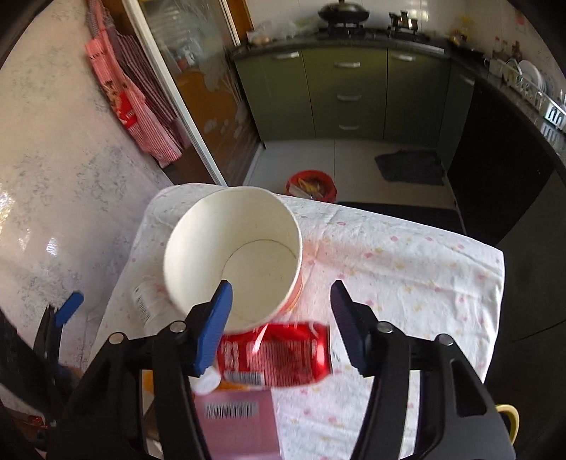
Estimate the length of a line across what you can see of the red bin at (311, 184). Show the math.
Real span ≈ 27.1 cm
Opposite edges: (287, 180), (336, 189)
Span in the image = √((336 - 287)² + (189 - 180)²) = 50 px
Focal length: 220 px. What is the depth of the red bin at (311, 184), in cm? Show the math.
Depth = focal length · real span / span in the image = 220 · 27.1 / 50 = 119.2 cm
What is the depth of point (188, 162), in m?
1.021
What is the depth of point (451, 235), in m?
0.226
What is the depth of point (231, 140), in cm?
117.1
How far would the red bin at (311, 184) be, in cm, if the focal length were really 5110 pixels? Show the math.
Depth = focal length · real span / span in the image = 5110 · 27.1 / 50 = 2769.6 cm
